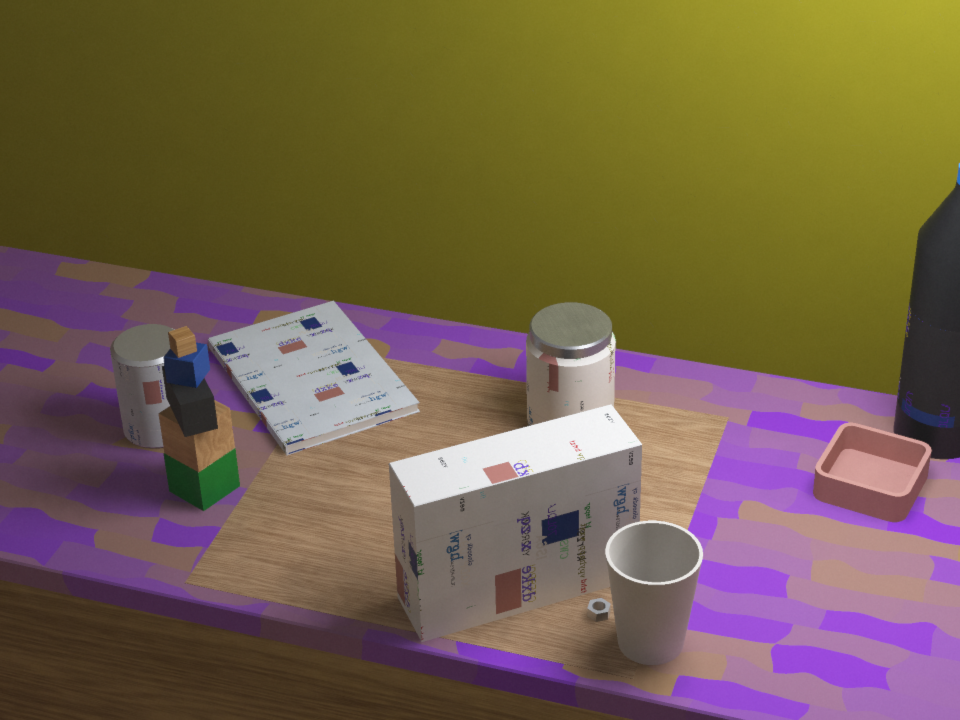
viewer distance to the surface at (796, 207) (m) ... 2.19
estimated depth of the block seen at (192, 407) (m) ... 1.79
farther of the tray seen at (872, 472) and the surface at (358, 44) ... surface at (358, 44)
